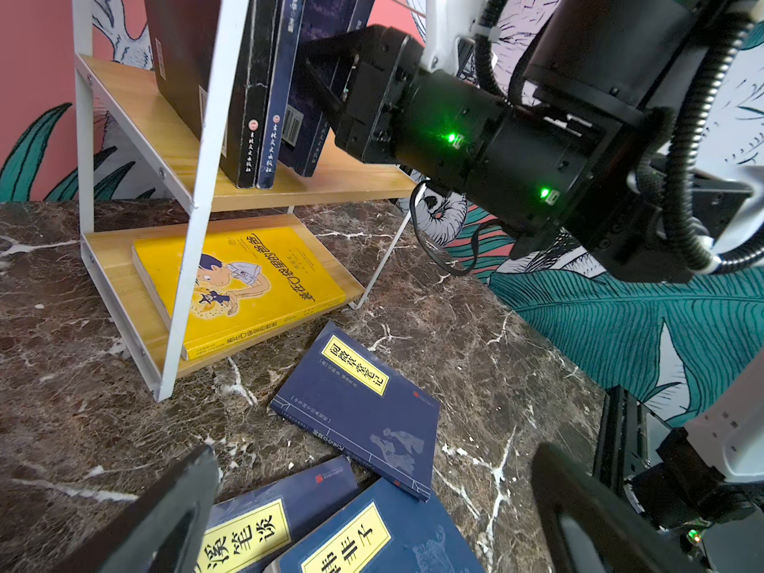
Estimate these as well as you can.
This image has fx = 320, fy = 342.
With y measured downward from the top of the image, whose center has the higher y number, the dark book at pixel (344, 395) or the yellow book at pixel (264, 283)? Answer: the dark book
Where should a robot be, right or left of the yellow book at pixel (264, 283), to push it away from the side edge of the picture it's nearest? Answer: left
